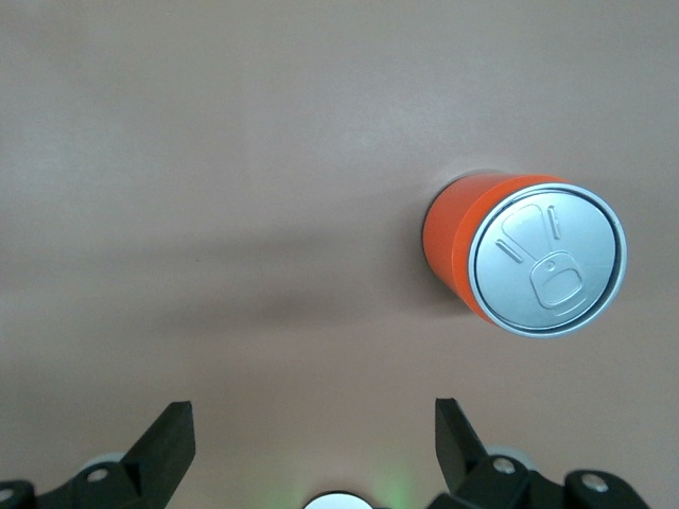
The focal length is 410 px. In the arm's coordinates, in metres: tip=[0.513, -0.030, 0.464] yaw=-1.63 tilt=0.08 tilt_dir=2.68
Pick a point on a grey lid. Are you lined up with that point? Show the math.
Grey lid: at (547, 260)
Where the gripper would land: (341, 237)
Gap right in the picture ≈ 0.217 m
Gap up in the picture ≈ 0.004 m
Picture right, in the arm's axes = (cos(yaw), sin(yaw)) = (cos(-1.63), sin(-1.63)) = (-0.059, -0.998)
Picture up, in the arm's axes = (-sin(yaw), cos(yaw)) = (0.998, -0.059)
Move = gap right × picture right + gap up × picture up = 0.217 × (-0.059, -0.998) + 0.004 × (0.998, -0.059) = (-0.009, -0.217) m
Target = tip + move = (0.513, -0.030) + (-0.009, -0.217) = (0.504, -0.247) m
Distance to move = √((-0.009)² + (-0.217)²) = 0.217 m
Lined up (within 0.02 m)? 0.217 ≥ 0.02, so no
